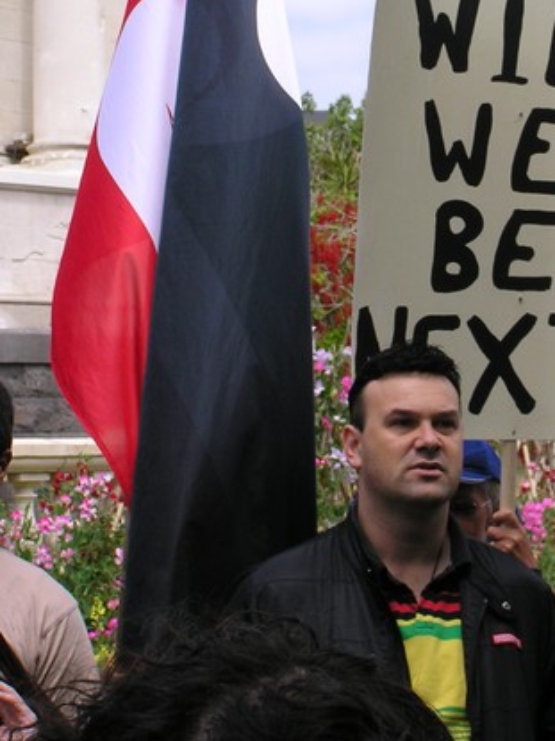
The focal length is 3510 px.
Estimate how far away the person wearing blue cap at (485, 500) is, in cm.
824.3
